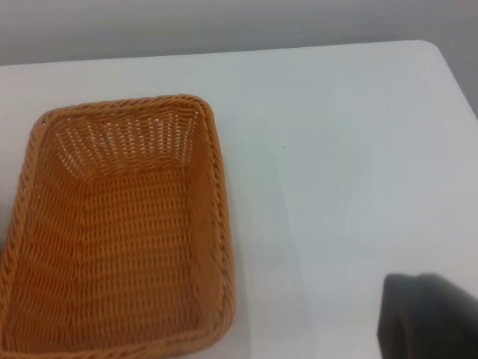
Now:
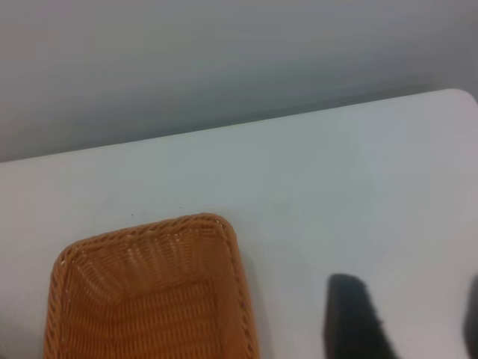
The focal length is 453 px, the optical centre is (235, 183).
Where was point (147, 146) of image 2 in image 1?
[131, 59]
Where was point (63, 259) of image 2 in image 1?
[43, 121]
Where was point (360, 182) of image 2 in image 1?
[332, 100]
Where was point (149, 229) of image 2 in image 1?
[129, 104]
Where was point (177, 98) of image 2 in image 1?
[164, 20]
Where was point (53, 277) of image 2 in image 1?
[33, 133]
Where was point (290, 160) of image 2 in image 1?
[268, 79]
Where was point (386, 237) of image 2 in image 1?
[351, 144]
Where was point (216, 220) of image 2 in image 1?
[196, 100]
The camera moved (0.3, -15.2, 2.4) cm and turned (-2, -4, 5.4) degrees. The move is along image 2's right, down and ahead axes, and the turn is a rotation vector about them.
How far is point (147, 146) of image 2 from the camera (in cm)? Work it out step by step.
Match in image 1: (131, 59)
Lens distortion: small
Corrected for the turn = (131, 59) rotated by (2, 4, -5.4) degrees = (151, 53)
Disparity in y = 53 - 146 = -93 px
Pixels from centre = 53 - 183 = -130 px
Depth = (focal length · move down - pixels from centre · move ahead) / disparity = (453 · (-15.2) - (-130) · 2.4) / (-93) = (-6885.6 - (-312)) / (-93) = -6573.6 / (-93) = 70.7 cm
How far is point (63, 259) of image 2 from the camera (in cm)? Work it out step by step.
Match in image 1: (43, 121)
Lens distortion: small
Corrected for the turn = (43, 121) rotated by (2, 4, -5.4) degrees = (73, 123)
Disparity in y = 123 - 259 = -136 px
Pixels from centre = 123 - 183 = -60 px
Depth = (focal length · move down - pixels from centre · move ahead) / disparity = (453 · (-15.2) - (-60) · 2.4) / (-136) = (-6885.6 - (-144)) / (-136) = -6741.6 / (-136) = 49.6 cm
